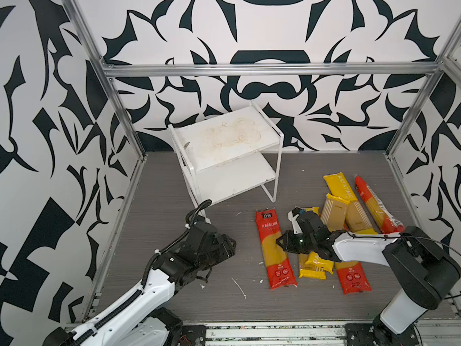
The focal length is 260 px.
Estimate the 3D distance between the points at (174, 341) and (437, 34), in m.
1.240
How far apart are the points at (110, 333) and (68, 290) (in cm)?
48.9
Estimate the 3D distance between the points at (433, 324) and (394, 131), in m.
0.783
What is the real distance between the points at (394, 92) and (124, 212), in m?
1.200
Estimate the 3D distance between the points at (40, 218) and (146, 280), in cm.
38.7
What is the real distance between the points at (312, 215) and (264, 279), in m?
0.289
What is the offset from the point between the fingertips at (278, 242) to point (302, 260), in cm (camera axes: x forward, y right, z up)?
-4.8, 7.8, -4.7
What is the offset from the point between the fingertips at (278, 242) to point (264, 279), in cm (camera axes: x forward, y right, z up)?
-6.8, -5.3, -10.5
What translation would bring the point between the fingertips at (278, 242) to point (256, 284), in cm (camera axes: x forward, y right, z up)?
-7.2, -7.8, -12.0
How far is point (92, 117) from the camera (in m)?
0.922
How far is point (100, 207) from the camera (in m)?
0.968
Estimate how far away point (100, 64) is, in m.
0.927
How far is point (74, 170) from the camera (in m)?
0.830
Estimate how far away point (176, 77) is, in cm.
99.5
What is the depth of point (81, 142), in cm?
86.7
